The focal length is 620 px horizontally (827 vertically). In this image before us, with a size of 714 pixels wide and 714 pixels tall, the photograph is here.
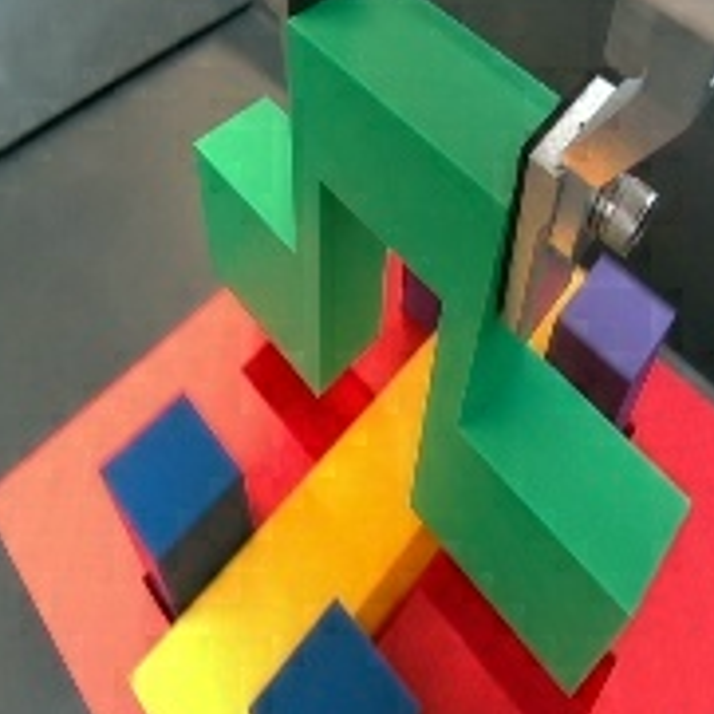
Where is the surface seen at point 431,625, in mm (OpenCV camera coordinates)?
(26, 70, 215)

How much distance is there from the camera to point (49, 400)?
0.32 metres

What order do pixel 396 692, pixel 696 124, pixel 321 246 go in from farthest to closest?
pixel 696 124
pixel 321 246
pixel 396 692

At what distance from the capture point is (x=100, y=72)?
43.6 centimetres

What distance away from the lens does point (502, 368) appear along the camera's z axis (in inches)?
6.33

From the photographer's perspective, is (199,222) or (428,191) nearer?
(428,191)

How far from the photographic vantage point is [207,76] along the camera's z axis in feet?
1.48

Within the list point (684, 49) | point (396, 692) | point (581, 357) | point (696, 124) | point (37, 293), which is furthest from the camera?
point (37, 293)

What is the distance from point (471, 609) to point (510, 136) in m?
0.16

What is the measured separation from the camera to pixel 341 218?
0.18 metres

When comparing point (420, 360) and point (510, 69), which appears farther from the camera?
point (420, 360)

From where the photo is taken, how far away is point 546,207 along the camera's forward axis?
10.7 centimetres

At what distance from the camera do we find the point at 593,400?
8.42 inches

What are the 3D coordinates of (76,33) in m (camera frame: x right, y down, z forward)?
(-0.195, -0.170, 0.429)

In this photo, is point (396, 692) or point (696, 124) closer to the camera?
point (396, 692)

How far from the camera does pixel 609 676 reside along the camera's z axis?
0.21 m

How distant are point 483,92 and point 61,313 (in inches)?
11.56

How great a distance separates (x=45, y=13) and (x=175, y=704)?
15.06 inches

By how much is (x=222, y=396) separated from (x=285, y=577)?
8.3 centimetres

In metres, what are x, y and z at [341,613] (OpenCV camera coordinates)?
(-0.004, 0.050, 0.162)

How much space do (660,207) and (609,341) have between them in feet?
0.48

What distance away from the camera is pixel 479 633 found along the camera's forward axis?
0.786 feet

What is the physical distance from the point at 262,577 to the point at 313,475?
31 millimetres
